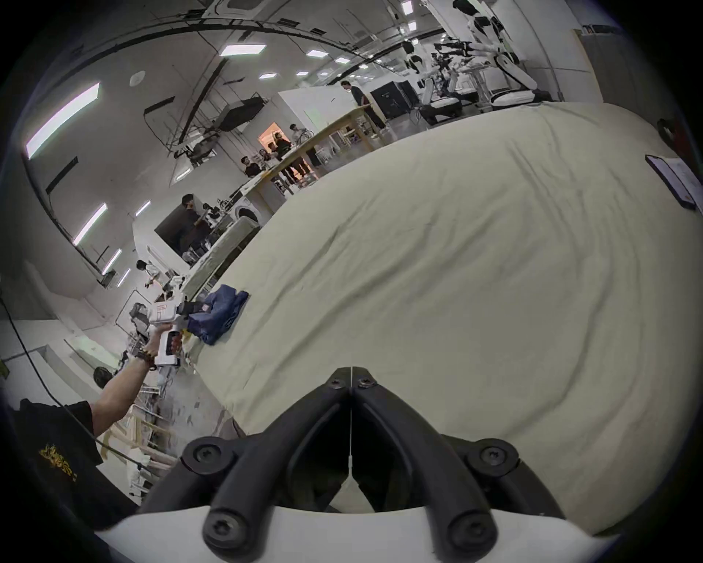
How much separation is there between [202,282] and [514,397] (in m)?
1.976

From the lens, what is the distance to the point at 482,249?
0.200m

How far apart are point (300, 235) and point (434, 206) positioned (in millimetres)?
393

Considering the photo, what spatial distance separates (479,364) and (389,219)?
281mm

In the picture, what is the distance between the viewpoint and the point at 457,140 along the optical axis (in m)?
0.465

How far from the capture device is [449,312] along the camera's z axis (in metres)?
0.179

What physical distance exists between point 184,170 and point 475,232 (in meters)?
8.508

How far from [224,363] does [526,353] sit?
470 millimetres

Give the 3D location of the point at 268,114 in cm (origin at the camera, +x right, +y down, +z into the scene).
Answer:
(-280.3, -563.5, 515.1)

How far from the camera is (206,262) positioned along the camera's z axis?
1555 mm

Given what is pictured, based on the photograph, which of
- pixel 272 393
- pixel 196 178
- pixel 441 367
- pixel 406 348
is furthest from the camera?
pixel 196 178

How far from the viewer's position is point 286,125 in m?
5.413

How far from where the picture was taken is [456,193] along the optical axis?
0.969 feet

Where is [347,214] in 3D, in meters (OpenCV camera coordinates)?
(-0.010, -0.159, 0.479)

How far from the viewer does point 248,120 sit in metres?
5.162

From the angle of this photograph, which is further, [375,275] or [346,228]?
[346,228]

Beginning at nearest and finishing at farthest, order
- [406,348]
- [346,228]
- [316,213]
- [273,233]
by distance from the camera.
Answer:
[406,348]
[346,228]
[316,213]
[273,233]

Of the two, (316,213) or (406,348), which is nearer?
(406,348)

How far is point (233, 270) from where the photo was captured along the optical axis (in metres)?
0.875

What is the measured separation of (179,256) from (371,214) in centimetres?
727.1

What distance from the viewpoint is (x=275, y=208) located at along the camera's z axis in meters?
2.680

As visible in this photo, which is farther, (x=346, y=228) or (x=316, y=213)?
(x=316, y=213)

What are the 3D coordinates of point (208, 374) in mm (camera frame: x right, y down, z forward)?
(-321, 208, 365)
